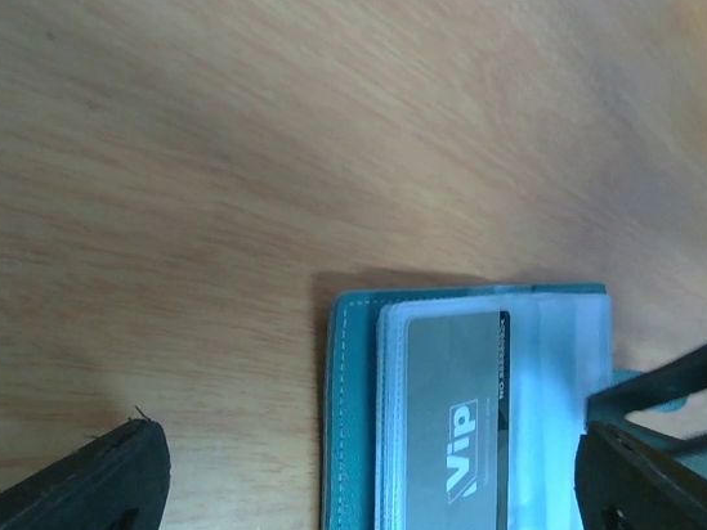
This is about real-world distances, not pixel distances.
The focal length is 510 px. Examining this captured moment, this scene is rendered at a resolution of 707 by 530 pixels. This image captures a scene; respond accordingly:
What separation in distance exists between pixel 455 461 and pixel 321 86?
0.116 metres

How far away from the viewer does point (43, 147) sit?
9.5cm

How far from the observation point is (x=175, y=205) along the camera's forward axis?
111mm

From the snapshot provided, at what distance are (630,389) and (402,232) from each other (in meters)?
0.106

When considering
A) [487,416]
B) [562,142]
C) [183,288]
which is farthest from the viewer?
[562,142]

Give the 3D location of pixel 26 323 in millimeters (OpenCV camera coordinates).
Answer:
(-60, 11, 93)

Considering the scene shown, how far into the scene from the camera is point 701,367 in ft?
0.580

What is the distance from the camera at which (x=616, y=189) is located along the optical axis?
0.256 metres

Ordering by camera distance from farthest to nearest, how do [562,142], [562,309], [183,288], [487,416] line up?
1. [562,142]
2. [562,309]
3. [487,416]
4. [183,288]

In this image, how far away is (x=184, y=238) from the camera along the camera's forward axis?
11.2cm

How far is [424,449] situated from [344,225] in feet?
0.222

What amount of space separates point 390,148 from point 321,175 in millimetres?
28

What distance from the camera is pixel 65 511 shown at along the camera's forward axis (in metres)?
0.071

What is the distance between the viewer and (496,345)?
0.167 metres

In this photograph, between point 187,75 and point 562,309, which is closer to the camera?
point 187,75

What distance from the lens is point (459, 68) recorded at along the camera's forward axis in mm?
173

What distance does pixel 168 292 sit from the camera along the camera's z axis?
110 millimetres

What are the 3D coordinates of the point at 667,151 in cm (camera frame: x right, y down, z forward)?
(19.4, -7.0, 30.4)

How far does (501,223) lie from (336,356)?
9.4cm

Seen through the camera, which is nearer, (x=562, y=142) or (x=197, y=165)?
(x=197, y=165)

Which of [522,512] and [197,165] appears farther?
[522,512]

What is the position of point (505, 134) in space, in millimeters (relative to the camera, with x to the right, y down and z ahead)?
(58, -50, 191)
